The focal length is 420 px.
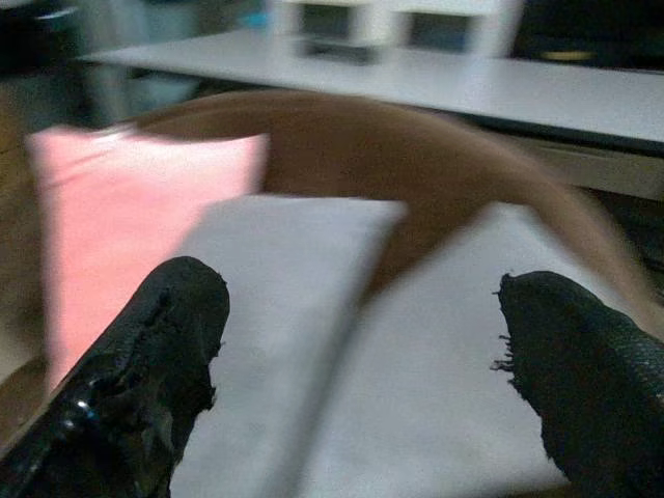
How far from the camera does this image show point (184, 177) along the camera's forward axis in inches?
22.02

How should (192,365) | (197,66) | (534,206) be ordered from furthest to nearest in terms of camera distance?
(197,66), (534,206), (192,365)

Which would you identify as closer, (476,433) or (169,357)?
(169,357)

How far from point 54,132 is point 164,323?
0.630m

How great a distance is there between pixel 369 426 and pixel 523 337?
29.4cm

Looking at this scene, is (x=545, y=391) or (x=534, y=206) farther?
(x=534, y=206)

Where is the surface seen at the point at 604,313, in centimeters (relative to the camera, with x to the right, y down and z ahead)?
(4.8, 1.2, 7.4)

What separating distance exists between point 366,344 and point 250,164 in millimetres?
330

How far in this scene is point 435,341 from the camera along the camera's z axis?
368 millimetres

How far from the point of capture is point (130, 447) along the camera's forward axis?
62 mm

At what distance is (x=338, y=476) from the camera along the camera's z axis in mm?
347

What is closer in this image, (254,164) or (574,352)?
(574,352)

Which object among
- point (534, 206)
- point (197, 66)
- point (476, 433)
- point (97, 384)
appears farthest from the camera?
point (197, 66)

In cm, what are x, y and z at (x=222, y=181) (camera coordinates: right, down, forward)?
(-15.0, -8.8, 58.2)

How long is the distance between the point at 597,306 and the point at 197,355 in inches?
2.93

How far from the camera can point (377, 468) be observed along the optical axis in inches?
13.15

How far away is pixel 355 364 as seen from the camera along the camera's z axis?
0.412m

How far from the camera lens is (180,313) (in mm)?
76

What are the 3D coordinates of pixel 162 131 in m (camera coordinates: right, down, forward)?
(-0.284, -0.191, 0.709)

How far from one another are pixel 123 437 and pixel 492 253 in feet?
1.308

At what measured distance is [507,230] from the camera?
432 millimetres

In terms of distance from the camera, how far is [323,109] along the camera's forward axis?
702mm
